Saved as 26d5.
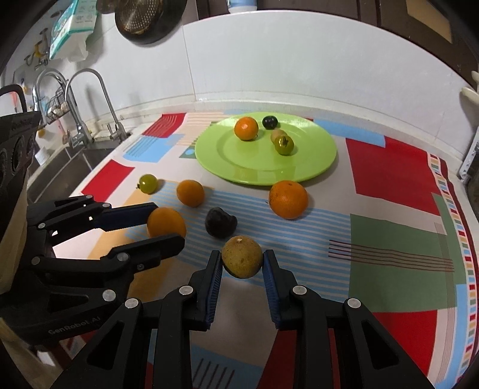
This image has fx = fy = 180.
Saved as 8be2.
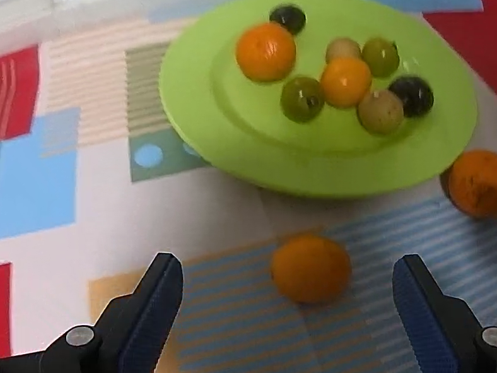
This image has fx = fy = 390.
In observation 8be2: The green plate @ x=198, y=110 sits 9 in from the camera.
